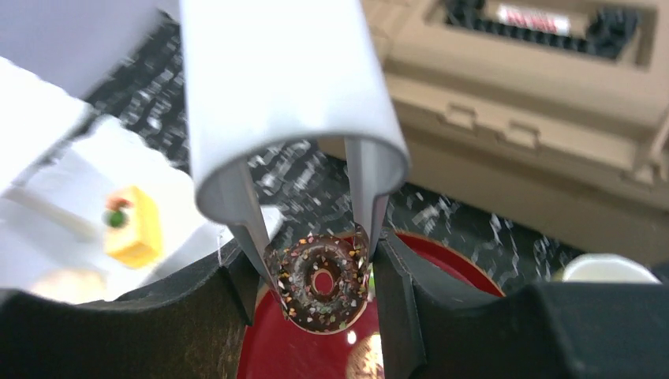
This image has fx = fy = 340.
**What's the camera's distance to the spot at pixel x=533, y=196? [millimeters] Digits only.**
347

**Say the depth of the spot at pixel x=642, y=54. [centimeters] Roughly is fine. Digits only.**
25

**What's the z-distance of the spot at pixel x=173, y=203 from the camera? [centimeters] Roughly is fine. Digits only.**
31

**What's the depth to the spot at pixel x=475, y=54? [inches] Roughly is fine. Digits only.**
10

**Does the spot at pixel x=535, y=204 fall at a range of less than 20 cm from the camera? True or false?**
false

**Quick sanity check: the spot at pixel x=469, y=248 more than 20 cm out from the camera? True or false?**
true

